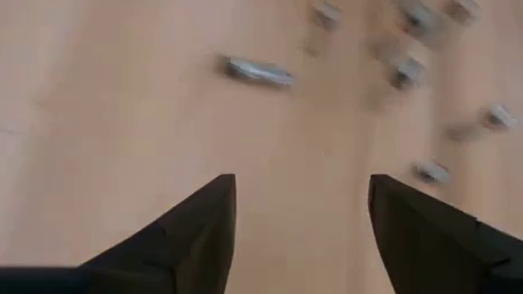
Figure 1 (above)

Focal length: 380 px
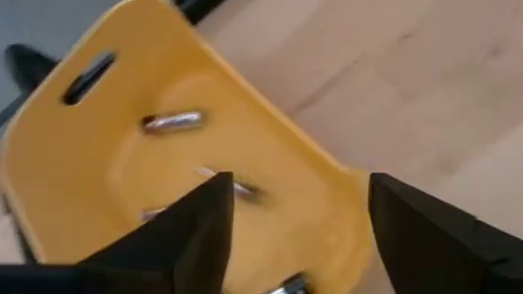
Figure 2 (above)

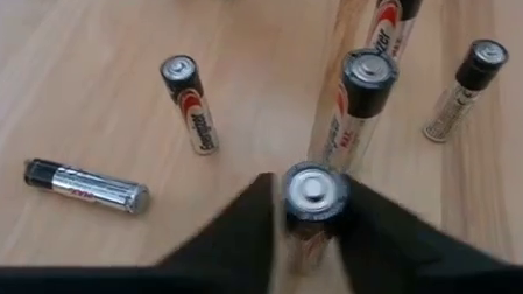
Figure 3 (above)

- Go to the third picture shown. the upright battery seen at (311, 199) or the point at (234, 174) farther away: point at (234, 174)
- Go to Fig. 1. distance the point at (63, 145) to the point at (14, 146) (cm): 2.5
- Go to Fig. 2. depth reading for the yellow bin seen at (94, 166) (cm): 26.8
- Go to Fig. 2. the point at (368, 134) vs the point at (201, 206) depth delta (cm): 14.2
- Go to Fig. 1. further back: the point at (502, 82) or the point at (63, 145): point at (502, 82)
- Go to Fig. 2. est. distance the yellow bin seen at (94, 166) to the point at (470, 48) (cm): 25.5
